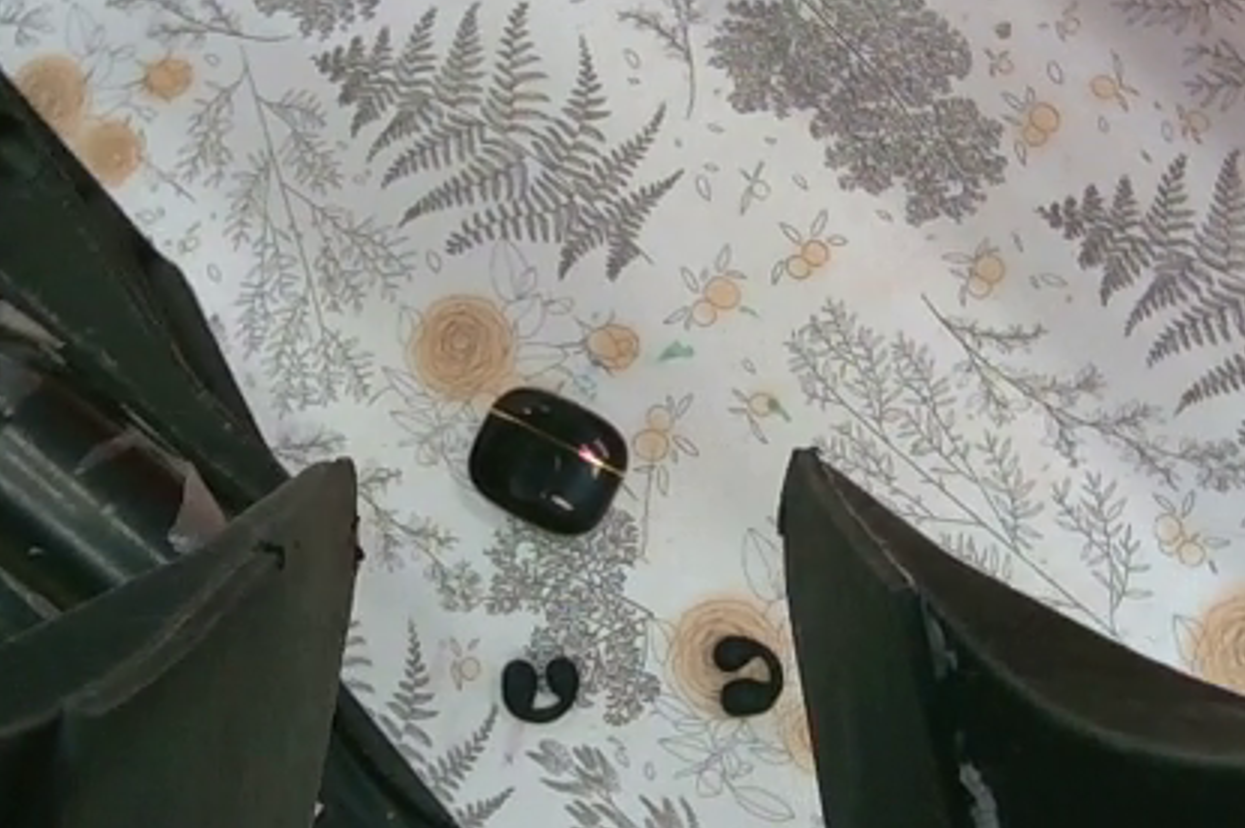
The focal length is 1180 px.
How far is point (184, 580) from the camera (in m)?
0.101
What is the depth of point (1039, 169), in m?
0.422
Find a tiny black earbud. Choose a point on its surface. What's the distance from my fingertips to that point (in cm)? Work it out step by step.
Where the fingertips would meet: pixel (569, 489), depth ≈ 14.9 cm
Tiny black earbud: pixel (562, 676), depth ≈ 40.8 cm
Forward = object depth - fingertip depth = 40.8 - 14.9 = 25.9 cm
Right of the fingertips ≈ -0.5 cm
Down from the fingertips ≈ 9.8 cm
Total distance = √(forward² + right² + down²) = √(25.9² + (-0.5)² + 9.8²) = 27.7 cm
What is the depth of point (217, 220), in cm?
47.1
